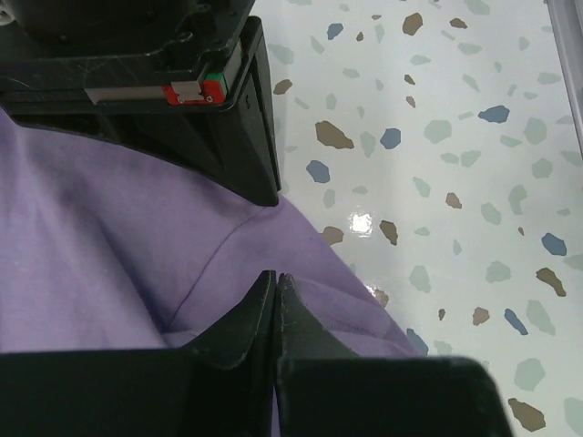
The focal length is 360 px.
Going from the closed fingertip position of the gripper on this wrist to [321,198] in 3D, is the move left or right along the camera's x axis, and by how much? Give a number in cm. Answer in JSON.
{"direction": "right", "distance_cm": 2.2}

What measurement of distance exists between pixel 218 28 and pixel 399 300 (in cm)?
15.5

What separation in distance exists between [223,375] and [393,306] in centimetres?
16.5

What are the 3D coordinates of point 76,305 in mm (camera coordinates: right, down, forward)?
(-114, 43, 181)

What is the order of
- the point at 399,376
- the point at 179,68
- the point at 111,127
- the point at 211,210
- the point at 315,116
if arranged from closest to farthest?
the point at 399,376 → the point at 179,68 → the point at 111,127 → the point at 211,210 → the point at 315,116

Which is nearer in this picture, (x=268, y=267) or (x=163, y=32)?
(x=163, y=32)

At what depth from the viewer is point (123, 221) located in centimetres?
19.3

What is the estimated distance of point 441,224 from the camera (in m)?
0.207

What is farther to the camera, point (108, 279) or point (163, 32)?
point (108, 279)

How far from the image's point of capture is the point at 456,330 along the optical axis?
0.190 m

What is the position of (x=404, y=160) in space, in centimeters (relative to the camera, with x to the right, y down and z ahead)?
(6.6, -3.7, 21.6)

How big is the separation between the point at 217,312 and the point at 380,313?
3.31 inches

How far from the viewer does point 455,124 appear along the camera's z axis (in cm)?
22.6

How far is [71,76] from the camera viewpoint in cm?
10.9

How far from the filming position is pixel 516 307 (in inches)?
7.72

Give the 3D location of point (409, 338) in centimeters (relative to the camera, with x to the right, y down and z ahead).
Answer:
(5.9, 6.2, 18.7)

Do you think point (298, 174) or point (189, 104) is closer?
point (189, 104)

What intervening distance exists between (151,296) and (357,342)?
108mm

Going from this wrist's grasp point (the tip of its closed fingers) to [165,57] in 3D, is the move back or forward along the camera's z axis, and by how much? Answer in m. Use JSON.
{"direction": "back", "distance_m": 0.046}

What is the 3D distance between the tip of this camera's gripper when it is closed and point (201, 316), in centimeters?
5.8

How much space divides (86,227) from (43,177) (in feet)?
0.127

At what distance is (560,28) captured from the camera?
25.2 cm

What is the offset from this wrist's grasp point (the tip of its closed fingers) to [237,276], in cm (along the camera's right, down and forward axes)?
(-2.4, 0.5, 4.0)

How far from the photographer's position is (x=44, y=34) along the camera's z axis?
10.8 cm

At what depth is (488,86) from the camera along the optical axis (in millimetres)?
236

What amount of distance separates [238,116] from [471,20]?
21.9cm

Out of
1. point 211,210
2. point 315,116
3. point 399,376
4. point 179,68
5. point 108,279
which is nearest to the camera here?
point 399,376
